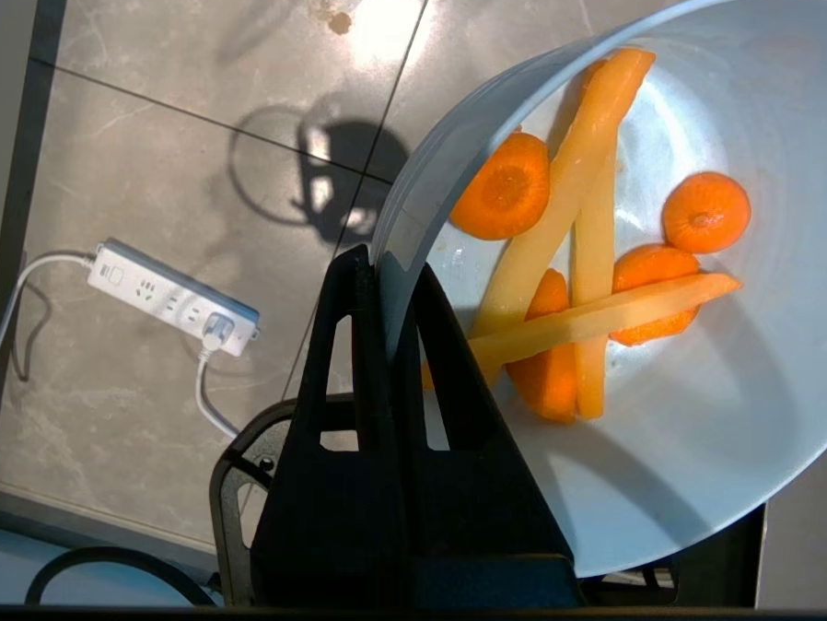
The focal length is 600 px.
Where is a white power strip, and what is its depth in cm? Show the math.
Location: (174, 299)
Edge pixels: (91, 260), (249, 338)
Size in the image = √((249 - 91)² + (338 - 260)²) = 176 px
Actual size ≈ 21.4 cm
Distance = focal length · actual size / size in the image = 600 · 21.4 / 176 = 73.0 cm
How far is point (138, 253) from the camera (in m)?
0.75
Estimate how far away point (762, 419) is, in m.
0.14
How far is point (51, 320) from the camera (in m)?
0.79
